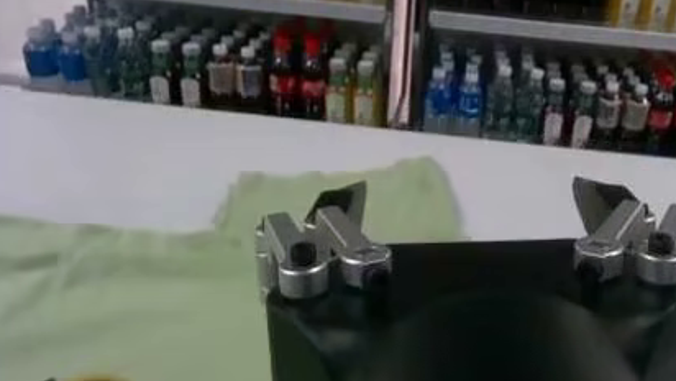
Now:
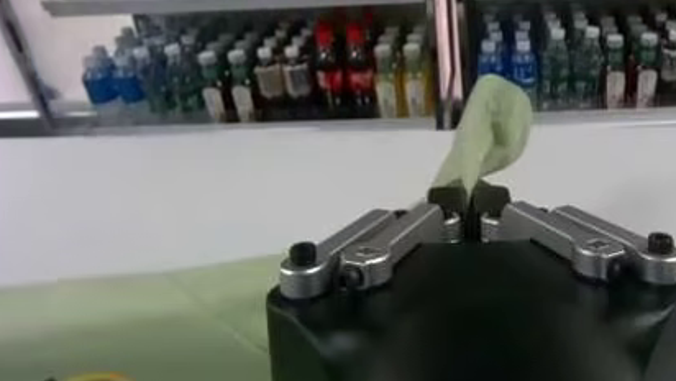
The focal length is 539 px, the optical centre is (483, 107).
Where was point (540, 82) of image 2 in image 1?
[484, 114]
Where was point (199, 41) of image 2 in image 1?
[154, 29]
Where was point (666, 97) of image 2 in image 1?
[599, 143]
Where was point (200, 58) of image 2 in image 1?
[153, 45]
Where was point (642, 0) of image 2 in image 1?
[586, 52]
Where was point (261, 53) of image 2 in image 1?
[217, 49]
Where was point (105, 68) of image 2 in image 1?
[51, 42]
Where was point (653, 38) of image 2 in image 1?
[592, 87]
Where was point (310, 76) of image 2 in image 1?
[263, 78]
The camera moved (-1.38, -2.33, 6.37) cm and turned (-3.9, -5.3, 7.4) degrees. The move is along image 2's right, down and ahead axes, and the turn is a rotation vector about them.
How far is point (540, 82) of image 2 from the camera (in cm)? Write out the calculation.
Same point in image 1: (484, 114)
Lens distortion: small
Corrected for the turn = (484, 114) rotated by (3.9, 5.3, -7.4) degrees = (532, 74)
Disparity in x = 532 - 540 = -8 px, too small to triangulate
Estimated depth ~ 129.8 cm
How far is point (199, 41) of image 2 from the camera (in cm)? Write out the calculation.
Same point in image 1: (154, 29)
Lens distortion: small
Corrected for the turn = (154, 29) rotated by (3.9, 5.3, -7.4) degrees = (207, 35)
Disparity in x = 207 - 199 = 8 px, too small to triangulate
Estimated depth ~ 136.1 cm
